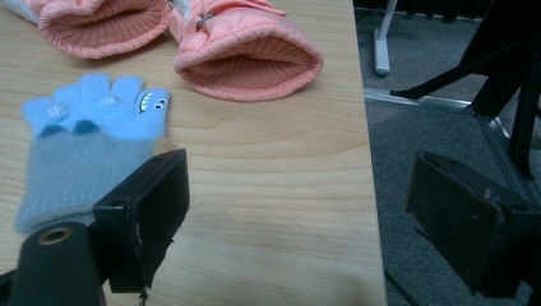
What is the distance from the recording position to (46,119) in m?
0.17

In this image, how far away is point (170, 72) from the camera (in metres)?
0.22

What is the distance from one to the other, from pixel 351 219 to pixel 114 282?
104mm

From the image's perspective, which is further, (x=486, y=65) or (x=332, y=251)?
(x=486, y=65)

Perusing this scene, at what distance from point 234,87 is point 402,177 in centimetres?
89.3

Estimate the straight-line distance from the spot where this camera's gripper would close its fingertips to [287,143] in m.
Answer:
0.06

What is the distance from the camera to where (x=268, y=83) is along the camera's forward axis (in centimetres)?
19.9

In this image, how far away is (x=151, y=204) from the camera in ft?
0.23

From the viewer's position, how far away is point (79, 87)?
0.20m

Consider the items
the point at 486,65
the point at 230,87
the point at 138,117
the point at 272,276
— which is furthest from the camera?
the point at 486,65

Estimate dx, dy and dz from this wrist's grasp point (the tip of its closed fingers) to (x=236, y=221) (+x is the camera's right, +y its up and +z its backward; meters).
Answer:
(-0.025, -0.026, -0.020)

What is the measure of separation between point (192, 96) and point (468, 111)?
1.35 meters

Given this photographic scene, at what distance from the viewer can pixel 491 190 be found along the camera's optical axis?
6.5 centimetres

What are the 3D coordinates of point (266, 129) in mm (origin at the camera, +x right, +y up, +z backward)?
(-3, 15, -178)

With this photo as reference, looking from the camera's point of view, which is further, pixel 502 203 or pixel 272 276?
pixel 272 276

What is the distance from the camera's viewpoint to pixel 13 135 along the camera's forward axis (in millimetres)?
170

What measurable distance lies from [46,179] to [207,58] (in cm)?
10.6

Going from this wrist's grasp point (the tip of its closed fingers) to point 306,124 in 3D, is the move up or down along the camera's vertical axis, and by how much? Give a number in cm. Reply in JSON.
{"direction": "up", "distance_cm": 2.5}

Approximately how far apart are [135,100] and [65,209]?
0.09 metres

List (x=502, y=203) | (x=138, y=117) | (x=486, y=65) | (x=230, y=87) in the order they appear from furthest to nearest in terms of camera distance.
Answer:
(x=486, y=65)
(x=230, y=87)
(x=138, y=117)
(x=502, y=203)

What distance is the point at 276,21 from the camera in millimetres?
173

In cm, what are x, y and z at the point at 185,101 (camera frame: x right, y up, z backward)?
(-6.0, 3.6, -19.7)

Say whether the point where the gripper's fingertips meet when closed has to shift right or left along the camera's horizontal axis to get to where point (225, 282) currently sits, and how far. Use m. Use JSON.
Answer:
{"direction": "left", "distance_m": 0.027}

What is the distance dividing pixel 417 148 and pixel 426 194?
3.535ft

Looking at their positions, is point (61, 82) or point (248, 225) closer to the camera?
point (248, 225)

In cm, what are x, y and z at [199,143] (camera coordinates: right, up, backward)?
(-4.3, 0.6, -16.8)

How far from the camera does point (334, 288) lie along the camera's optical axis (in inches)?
4.41
